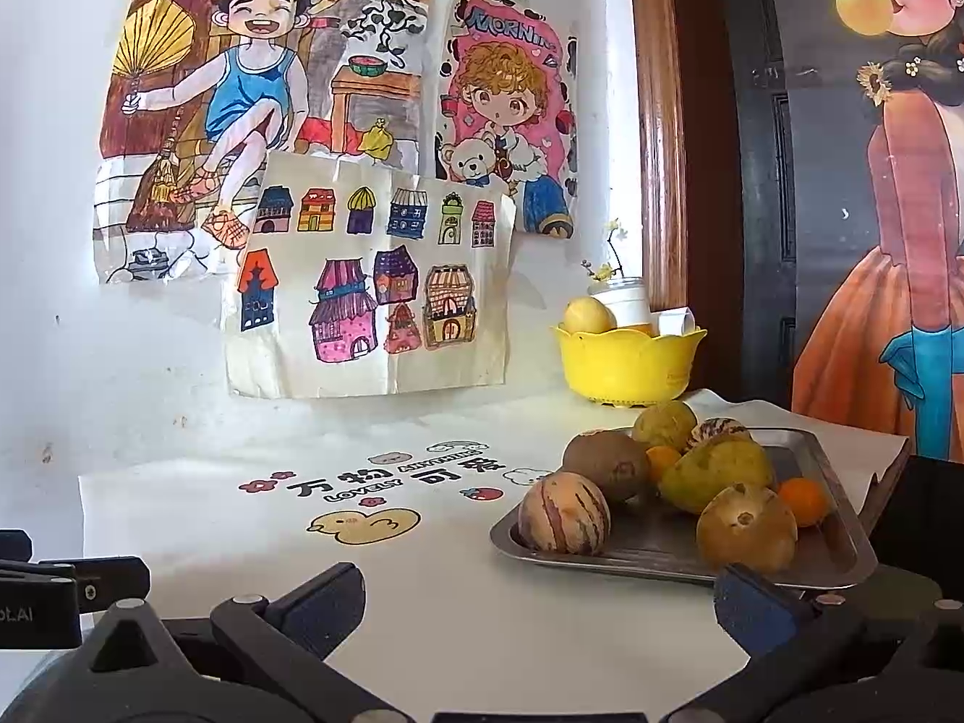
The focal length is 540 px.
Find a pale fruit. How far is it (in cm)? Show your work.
Pixel: (587, 316)
Endpoints: (564, 314), (612, 315)
Span in the image = sqrt((612 - 564)**2 + (315 - 314)**2) = 48 px
Actual span ~ 5.9 cm
Distance from the camera = focal length * actual span / span in the image = 540 * 5.9 / 48 = 66.4 cm
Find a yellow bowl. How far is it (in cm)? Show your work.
Pixel: (619, 368)
Endpoints: (563, 365), (690, 368)
Span in the image = sqrt((690 - 563)**2 + (368 - 365)**2) = 127 px
Actual span ~ 16.7 cm
Distance from the camera = focal length * actual span / span in the image = 540 * 16.7 / 127 = 71.0 cm
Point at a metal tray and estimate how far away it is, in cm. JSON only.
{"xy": [651, 541], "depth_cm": 30.4}
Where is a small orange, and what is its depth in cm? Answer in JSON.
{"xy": [808, 502], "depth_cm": 29.4}
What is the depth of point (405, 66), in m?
0.530
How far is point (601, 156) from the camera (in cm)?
78.8
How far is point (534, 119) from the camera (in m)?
0.685
